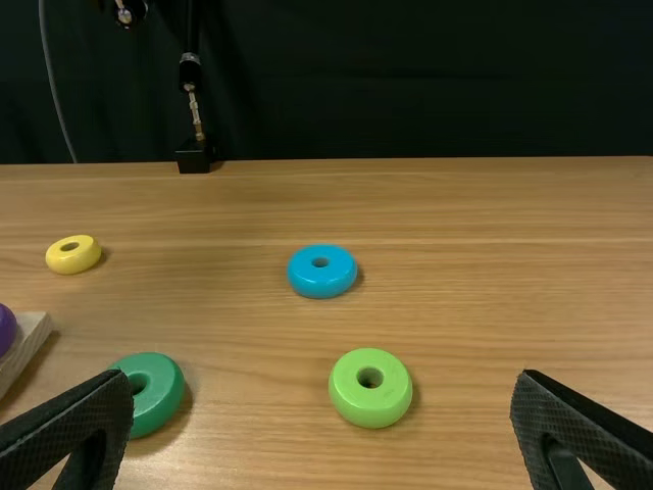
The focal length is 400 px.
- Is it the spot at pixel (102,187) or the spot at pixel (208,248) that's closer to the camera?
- The spot at pixel (208,248).
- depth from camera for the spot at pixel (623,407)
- About 25.0 cm.
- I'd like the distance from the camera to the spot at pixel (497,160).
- About 58.5 cm.
